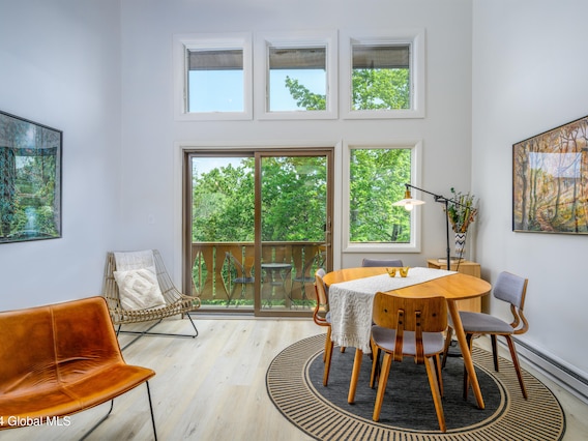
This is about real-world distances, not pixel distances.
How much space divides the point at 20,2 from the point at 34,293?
2.34 metres

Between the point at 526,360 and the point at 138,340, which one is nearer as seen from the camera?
the point at 526,360

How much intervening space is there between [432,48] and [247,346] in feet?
13.0

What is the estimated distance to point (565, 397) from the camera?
2.07 meters

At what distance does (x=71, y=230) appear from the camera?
297cm

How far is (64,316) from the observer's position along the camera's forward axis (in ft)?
5.97

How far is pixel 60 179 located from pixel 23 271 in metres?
0.89

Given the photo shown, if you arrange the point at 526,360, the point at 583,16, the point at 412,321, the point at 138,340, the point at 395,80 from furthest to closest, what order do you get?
the point at 395,80
the point at 138,340
the point at 526,360
the point at 583,16
the point at 412,321

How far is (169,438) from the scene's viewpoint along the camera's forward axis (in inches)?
68.4

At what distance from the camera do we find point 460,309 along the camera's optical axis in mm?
3216

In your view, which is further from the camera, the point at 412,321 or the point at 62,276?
the point at 62,276

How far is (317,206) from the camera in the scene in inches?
148

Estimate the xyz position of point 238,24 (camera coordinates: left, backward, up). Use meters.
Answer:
(0.68, -3.71, 2.41)

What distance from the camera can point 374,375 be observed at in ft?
7.16

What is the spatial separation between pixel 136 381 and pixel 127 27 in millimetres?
4044

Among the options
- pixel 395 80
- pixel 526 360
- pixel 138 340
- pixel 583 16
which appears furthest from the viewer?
pixel 395 80

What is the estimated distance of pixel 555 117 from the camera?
236 centimetres

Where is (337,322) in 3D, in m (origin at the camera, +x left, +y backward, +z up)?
(-0.30, -2.04, -0.69)

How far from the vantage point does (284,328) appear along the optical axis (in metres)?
3.42

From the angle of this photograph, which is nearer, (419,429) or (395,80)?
(419,429)

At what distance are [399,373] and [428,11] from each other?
398 centimetres

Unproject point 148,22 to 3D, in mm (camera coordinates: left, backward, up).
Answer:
(1785, -3735, 2439)

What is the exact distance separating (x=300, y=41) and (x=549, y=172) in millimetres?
3002
